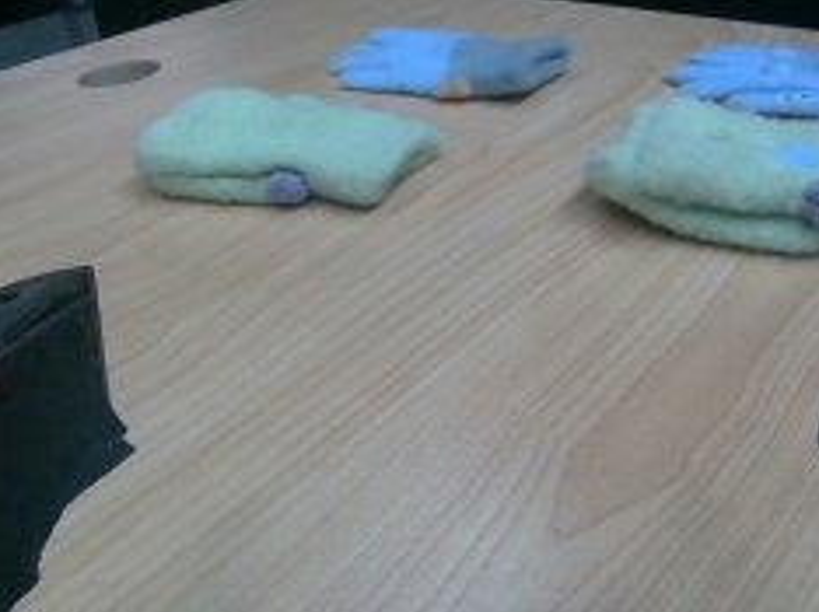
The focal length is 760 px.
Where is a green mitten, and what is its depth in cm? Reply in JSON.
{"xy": [250, 145], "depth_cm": 29.8}
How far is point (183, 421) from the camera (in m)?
0.195
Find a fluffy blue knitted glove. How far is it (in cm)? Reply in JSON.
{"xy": [449, 64], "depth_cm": 38.6}
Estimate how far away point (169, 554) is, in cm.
16.1
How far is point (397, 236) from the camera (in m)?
0.267
